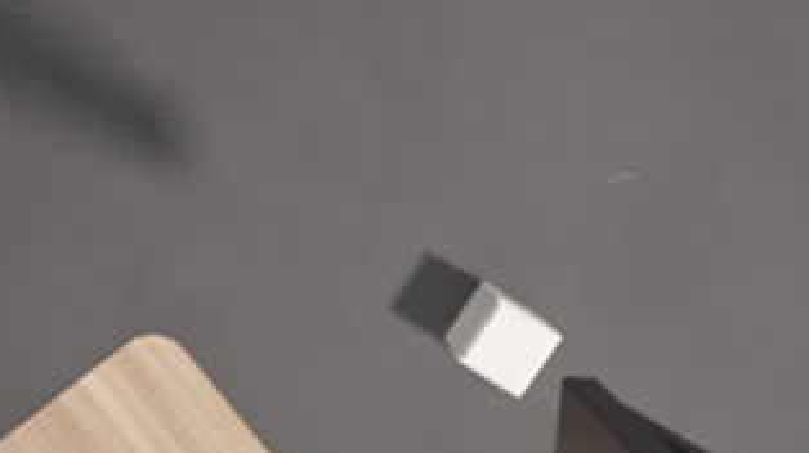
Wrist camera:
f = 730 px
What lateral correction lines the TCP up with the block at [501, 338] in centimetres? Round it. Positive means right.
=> 6
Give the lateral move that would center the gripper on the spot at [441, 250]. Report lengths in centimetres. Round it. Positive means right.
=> 5
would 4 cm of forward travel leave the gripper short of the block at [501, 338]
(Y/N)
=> Y
